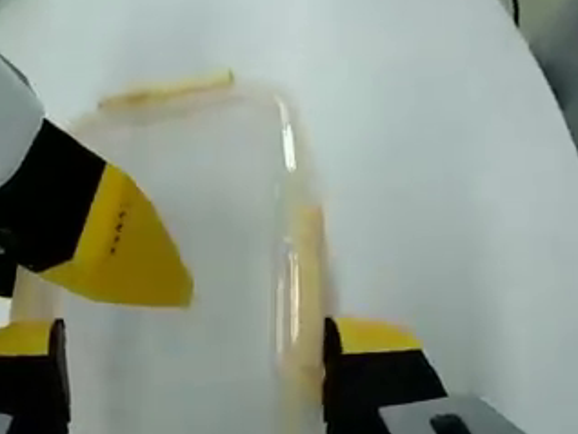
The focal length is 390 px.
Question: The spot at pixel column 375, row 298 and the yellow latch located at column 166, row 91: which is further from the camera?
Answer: It would be the yellow latch located at column 166, row 91.

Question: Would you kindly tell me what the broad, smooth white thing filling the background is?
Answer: A tabletop or similar work surface

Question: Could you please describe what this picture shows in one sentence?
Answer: Black gripper parts with yellow tips are positioned over a clear, rounded-corner object with pale yellow strips along its edges, resting on a smooth white surface.

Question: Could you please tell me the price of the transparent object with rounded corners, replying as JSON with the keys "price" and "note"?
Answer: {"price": null, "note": "The price cannot be told from this photo."}

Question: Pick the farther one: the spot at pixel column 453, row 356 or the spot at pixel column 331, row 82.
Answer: I'd go with the spot at pixel column 331, row 82.

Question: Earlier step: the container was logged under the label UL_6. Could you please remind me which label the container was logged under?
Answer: UL_6

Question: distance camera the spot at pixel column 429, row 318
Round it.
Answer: It's about 17 cm away.

